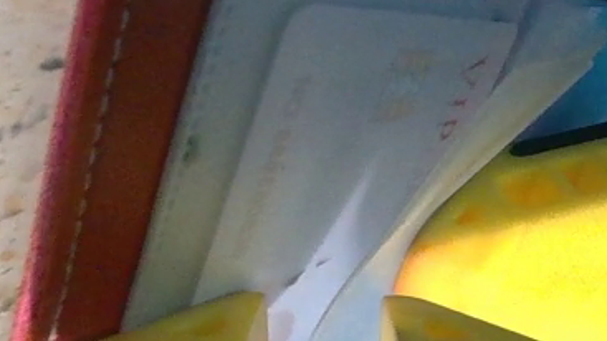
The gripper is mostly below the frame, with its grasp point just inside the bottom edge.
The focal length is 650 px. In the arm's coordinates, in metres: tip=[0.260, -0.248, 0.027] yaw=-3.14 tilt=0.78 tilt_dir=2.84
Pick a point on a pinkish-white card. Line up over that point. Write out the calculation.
Pinkish-white card: pixel (364, 126)
Going straight down, the gripper lands at: (282, 289)
Gap right in the picture ≈ 0.017 m
Gap up in the picture ≈ 0.022 m
Picture right, in the arm's axes = (cos(yaw), sin(yaw)) = (cos(-3.14), sin(-3.14)) = (-1.000, -0.002)
Picture up, in the arm's axes = (-sin(yaw), cos(yaw)) = (0.002, -1.000)
Move = gap right × picture right + gap up × picture up = 0.017 × (-1.000, -0.002) + 0.022 × (0.002, -1.000) = (-0.017, -0.022) m
New position = tip + move = (0.260, -0.248) + (-0.017, -0.022) = (0.243, -0.270) m
Distance to move = √((-0.017)² + (-0.022)²) = 0.028 m
Lined up before moving (within 0.02 m)? 0.028 ≥ 0.02, so no
